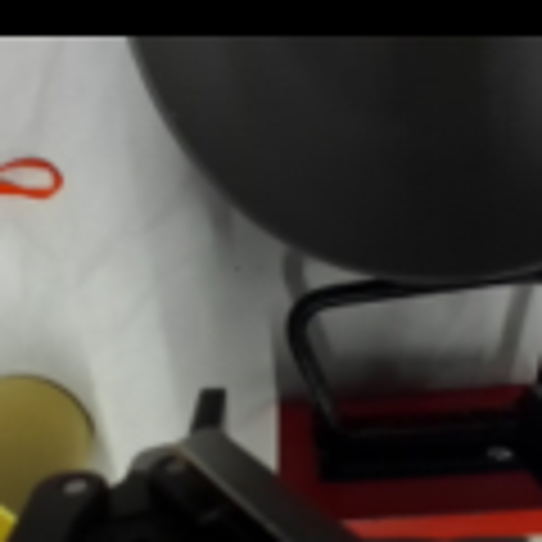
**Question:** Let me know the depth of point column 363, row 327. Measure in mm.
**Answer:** 239 mm

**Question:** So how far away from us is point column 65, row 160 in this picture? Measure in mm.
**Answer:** 217 mm

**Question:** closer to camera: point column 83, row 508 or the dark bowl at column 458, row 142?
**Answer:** point column 83, row 508

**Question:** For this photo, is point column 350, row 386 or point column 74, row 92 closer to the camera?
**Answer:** point column 74, row 92

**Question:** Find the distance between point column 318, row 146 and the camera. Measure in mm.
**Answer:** 196 mm

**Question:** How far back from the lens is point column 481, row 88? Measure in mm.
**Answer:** 201 mm

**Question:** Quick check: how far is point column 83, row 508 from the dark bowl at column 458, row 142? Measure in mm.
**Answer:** 173 mm

